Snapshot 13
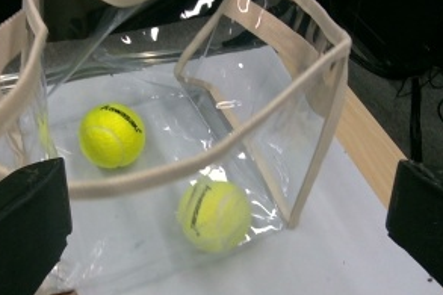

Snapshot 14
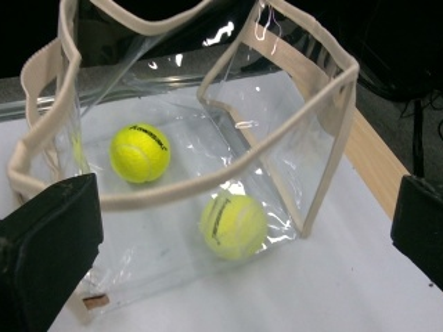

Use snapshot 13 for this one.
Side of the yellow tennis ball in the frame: left.
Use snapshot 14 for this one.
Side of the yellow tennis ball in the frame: left.
